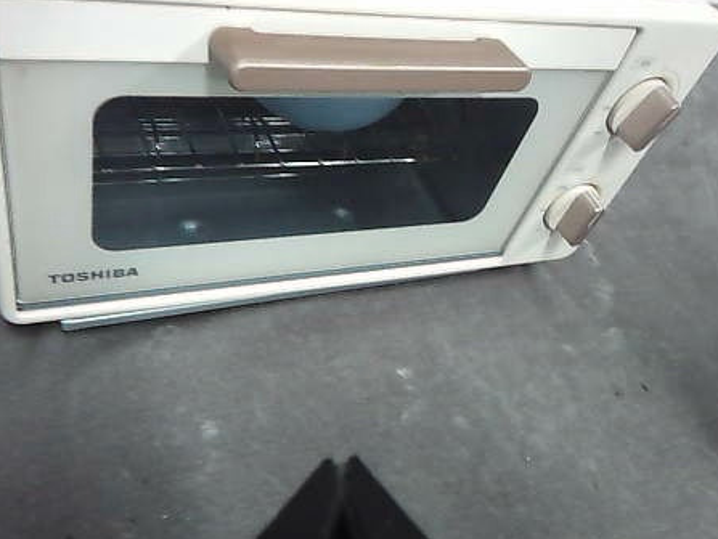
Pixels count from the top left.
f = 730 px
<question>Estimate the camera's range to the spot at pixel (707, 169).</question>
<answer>Roughly 28.3 in from the viewpoint.</answer>
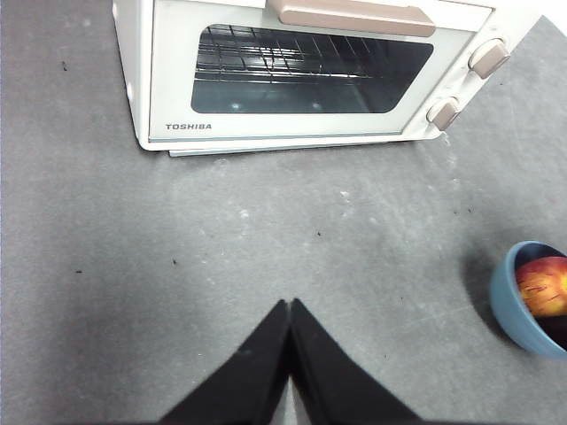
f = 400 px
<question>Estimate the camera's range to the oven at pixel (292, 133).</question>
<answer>Roughly 16.8 in from the viewpoint.</answer>
